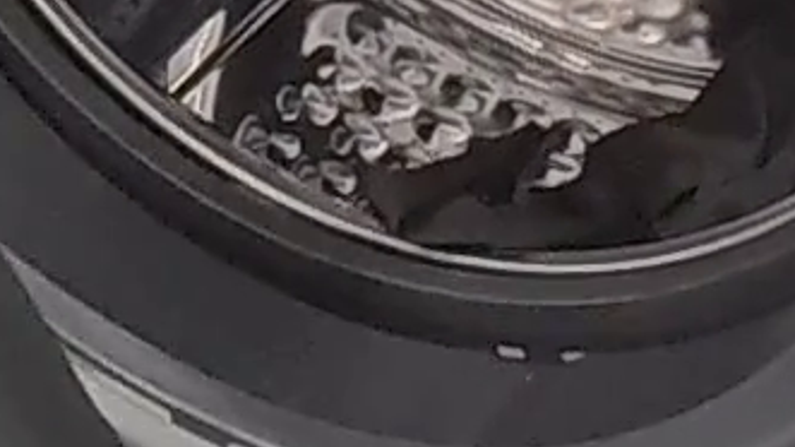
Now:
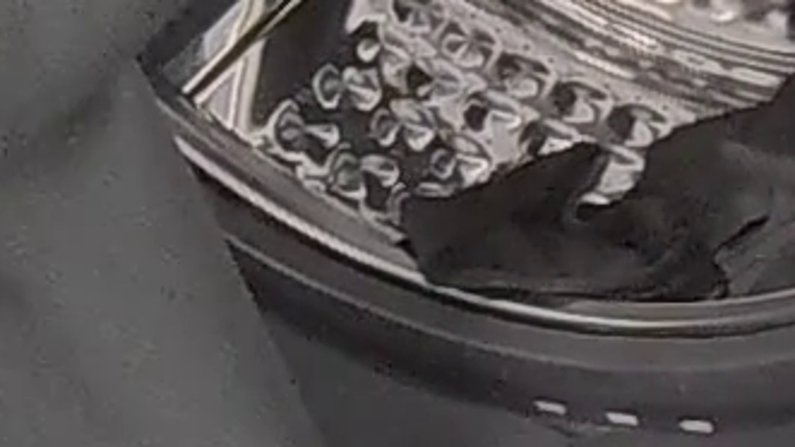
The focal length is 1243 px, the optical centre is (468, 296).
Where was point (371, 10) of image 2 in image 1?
[325, 37]
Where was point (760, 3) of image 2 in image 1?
[683, 27]
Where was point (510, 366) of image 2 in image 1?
[474, 311]
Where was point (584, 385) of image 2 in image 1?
[541, 322]
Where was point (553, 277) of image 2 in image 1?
[509, 235]
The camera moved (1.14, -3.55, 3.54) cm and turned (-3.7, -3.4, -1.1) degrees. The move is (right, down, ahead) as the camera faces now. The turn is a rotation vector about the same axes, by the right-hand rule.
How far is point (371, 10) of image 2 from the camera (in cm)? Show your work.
In image 1: (325, 37)
Lens distortion: small
With the camera's turn undone = (325, 37) rotated by (3.7, 3.4, 1.1) degrees = (403, -49)
Shift in y = -49 - 10 = -59 px
Pixels from centre = -49 - 296 = -345 px
Depth = (focal length · move down - pixels from centre · move ahead) / shift = (1243 · (-3.55) - (-345) · 3.54) / (-59) = (-4412.65 - (-1221.3)) / (-59) = -3191.35 / (-59) = 54.1 cm
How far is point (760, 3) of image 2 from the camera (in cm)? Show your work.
In image 1: (683, 27)
Lens distortion: too large to triangulate
Depth ≈ 48.7 cm
